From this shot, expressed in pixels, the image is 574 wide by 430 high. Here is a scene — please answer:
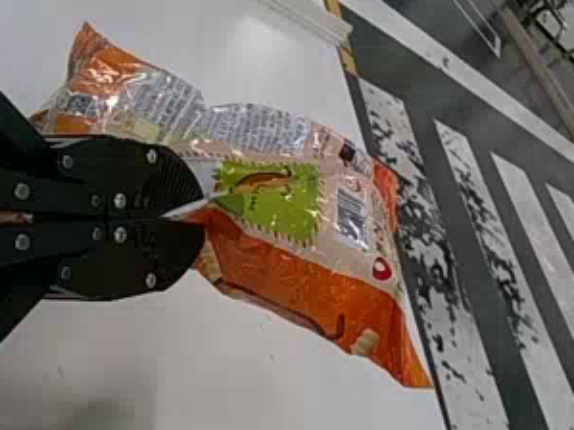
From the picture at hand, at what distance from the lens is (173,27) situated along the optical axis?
545mm

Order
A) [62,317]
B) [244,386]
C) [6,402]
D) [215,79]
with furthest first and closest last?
[215,79]
[244,386]
[62,317]
[6,402]

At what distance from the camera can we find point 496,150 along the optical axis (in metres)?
3.363

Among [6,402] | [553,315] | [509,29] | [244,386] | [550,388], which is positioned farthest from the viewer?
[509,29]

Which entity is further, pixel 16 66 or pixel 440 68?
pixel 440 68

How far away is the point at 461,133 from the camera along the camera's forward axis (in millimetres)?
3085

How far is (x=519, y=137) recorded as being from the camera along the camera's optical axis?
13.089 ft

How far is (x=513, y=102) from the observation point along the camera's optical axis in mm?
4573

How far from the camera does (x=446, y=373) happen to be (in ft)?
5.349

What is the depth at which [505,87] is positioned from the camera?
4720 mm

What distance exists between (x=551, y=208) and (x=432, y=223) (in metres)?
2.050

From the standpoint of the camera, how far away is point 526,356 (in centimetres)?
204.0

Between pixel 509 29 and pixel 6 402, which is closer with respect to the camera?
pixel 6 402

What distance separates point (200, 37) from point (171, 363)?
1.384ft

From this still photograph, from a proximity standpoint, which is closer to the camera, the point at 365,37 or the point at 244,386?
the point at 244,386

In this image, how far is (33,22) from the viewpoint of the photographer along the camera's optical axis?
43.4 cm

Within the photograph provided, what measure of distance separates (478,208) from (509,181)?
32.62 inches

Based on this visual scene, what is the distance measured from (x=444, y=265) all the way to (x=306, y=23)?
1.602 meters

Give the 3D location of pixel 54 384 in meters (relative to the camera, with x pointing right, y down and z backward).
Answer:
(-0.151, 0.111, -0.289)

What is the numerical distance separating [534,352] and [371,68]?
6.519ft

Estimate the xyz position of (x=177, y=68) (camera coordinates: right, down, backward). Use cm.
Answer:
(-12.8, -17.5, -51.2)

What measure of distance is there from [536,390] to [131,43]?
2282 millimetres

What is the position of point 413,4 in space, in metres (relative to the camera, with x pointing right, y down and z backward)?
(1.294, -2.151, -4.122)
